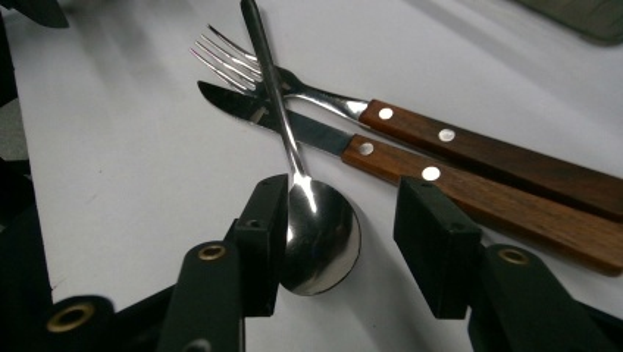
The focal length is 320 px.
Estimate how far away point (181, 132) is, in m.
0.175
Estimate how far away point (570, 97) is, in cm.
13.0
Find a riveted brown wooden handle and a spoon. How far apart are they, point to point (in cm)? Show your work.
Riveted brown wooden handle: at (572, 185), depth ≈ 10.5 cm
Spoon: at (323, 245), depth ≈ 10.2 cm
Gap across the image ≈ 8.5 cm
Depth gap = 10.5 - 10.2 = 0.3 cm
Total distance = √(gap across the image² + depth gap²) = √(8.5² + 0.3²) = 8.5 cm
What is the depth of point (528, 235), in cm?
10.4
